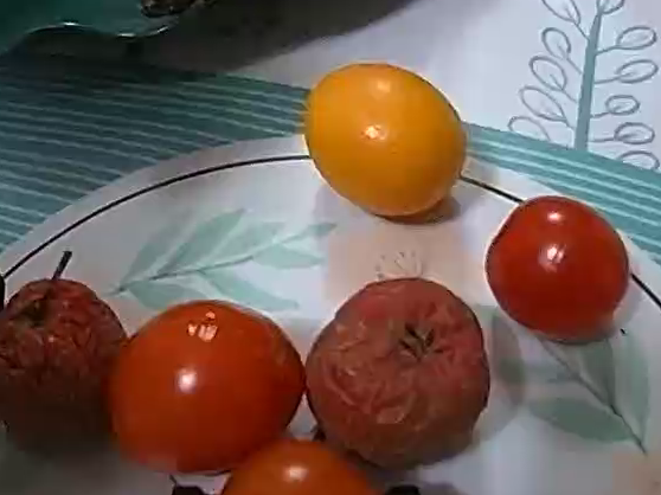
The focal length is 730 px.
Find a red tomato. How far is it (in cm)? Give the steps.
Position in the image: (207, 383)
Edges: (108, 386), (302, 386)
Size in pixels = 302 - 108 = 194 px
True size ≈ 3.3 cm
Depth = focal length * true size / size in pixels = 730 * 3.3 / 194 = 12.4 cm
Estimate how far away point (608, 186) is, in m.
0.156
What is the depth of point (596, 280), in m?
0.124
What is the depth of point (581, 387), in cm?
13.5
